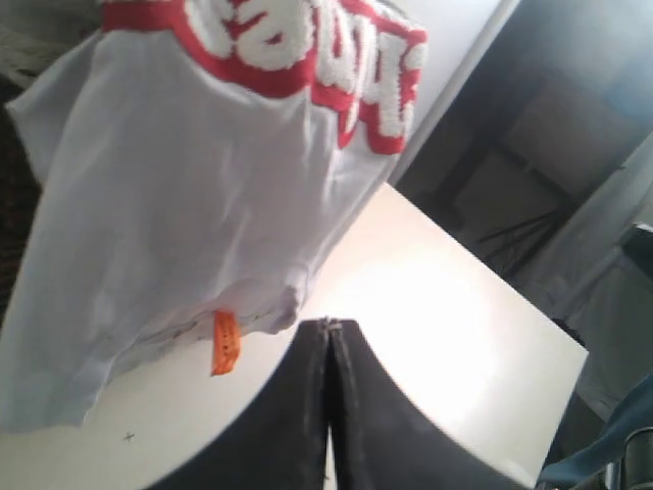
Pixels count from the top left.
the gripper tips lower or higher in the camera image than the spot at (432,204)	lower
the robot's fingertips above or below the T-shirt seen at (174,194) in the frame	below
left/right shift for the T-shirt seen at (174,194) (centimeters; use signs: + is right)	-7.5
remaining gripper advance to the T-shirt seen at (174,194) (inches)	5.4
